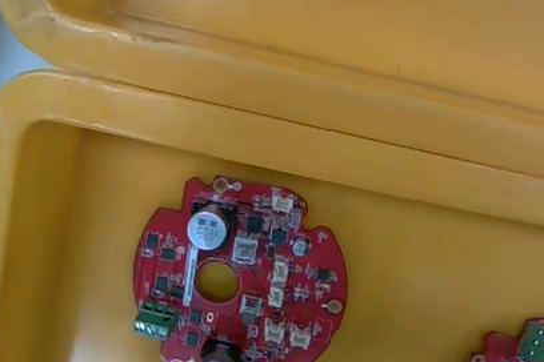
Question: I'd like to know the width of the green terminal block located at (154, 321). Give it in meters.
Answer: 0.017 meters

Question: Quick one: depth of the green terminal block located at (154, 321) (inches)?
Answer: 8.6 inches

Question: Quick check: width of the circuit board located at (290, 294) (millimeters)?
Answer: 91 millimeters

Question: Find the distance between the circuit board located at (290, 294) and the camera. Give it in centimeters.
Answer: 21.9 centimeters

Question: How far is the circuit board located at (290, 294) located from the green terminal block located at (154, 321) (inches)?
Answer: 2.3 inches

